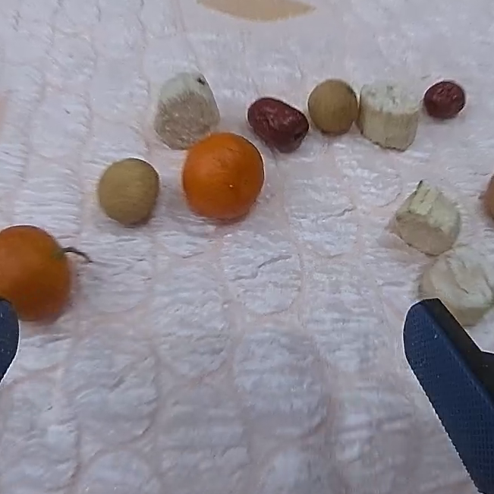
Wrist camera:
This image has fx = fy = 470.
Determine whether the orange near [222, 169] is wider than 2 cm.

Yes

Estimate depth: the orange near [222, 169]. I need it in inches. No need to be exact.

It's about 7 in away.

